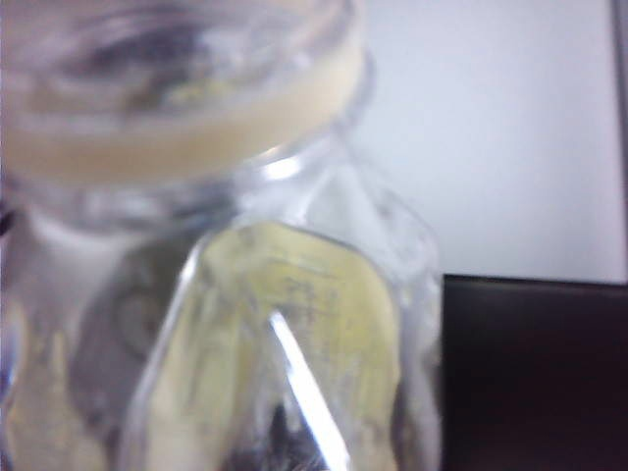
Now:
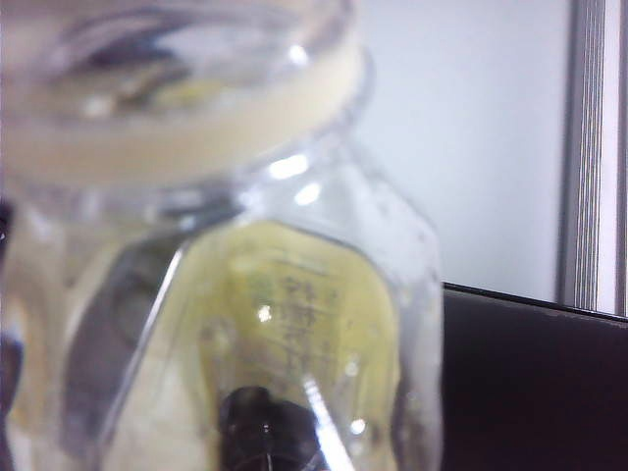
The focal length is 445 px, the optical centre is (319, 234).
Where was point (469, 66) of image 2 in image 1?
[505, 48]
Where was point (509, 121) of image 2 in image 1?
[556, 97]
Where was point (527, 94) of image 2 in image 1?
[571, 66]
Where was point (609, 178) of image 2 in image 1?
out of view
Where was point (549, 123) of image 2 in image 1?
[599, 92]
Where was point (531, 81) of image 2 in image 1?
[574, 52]
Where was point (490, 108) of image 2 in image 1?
[533, 87]
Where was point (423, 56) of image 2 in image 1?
[456, 48]
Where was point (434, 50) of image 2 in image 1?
[466, 40]
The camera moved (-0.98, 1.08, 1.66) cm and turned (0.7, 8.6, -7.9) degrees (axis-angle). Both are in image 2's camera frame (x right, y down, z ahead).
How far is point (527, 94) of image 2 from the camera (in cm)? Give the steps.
Same point in image 1: (571, 66)
Lens distortion: small
With the camera's turn undone = (571, 66) rotated by (-0.7, -8.6, 7.9) degrees = (507, 113)
Shift in x = 507 − 527 = -20 px
Pixels from centre = 507 − 319 = 188 px
Depth = (focal length × move right − pixels from centre × move ahead) ÷ shift = (445 × (-0.98) − 188 × 1.66) ÷ (-20) = (-436.1 − 312.08) ÷ (-20) = -748.18 ÷ (-20) = 37.4 cm
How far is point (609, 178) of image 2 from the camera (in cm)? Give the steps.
Same point in image 1: out of view, so can't triangulate
Estimated depth ≈ 33.0 cm
